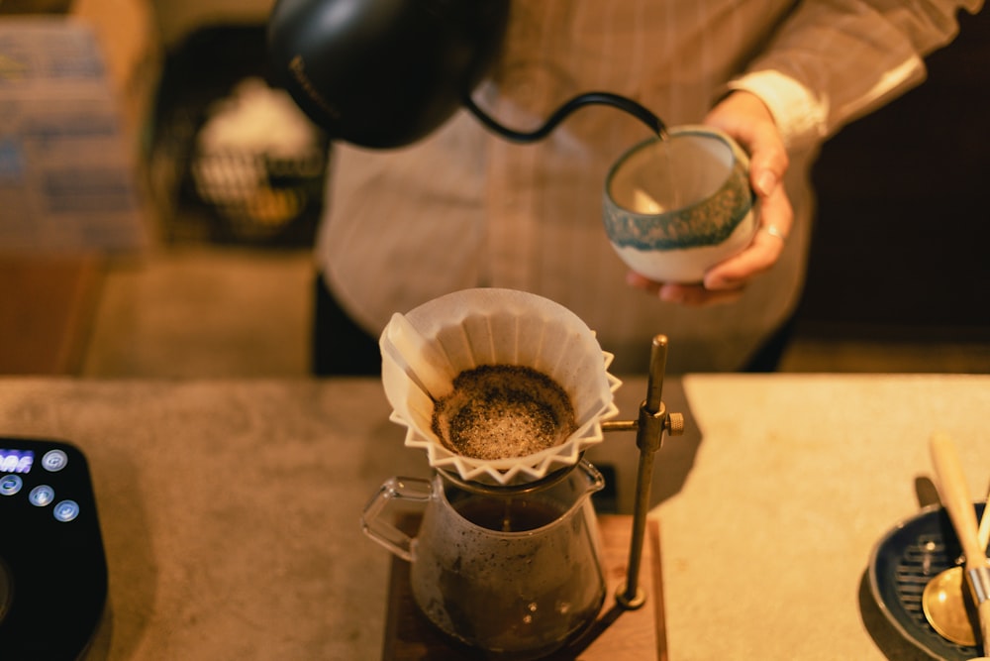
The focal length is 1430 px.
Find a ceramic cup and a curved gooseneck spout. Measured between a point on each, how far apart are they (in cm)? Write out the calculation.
Ceramic cup: pixel (680, 203), depth ≈ 94.4 cm
Curved gooseneck spout: pixel (566, 112), depth ≈ 90.1 cm
Difference in the image plane ≈ 9.4 cm
Depth difference = 94.4 - 90.1 = 4.3 cm
Distance = sqrt(difference in the image plane^2 + depth difference^2) = sqrt(9.4^2 + 4.3^2) = 10.3 cm
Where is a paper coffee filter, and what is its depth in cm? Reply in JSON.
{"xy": [494, 342], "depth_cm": 77.6}
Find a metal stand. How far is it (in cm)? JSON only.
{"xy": [645, 468], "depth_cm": 77.1}
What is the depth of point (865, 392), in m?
0.98
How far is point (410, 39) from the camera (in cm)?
86.6
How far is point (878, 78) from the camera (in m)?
1.02
